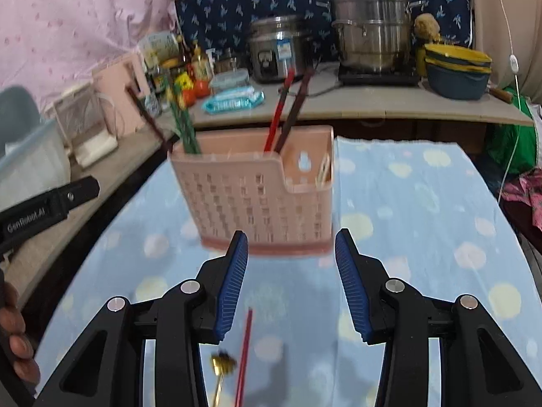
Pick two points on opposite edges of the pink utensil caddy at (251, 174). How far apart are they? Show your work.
True size ≈ 15.7 cm
Edges: (250, 129), (254, 253)
Size in the image = √((254 - 250)² + (253 - 129)²) = 124 px
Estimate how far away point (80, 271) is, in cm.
30.7
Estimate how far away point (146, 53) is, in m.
0.98
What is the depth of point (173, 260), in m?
0.32
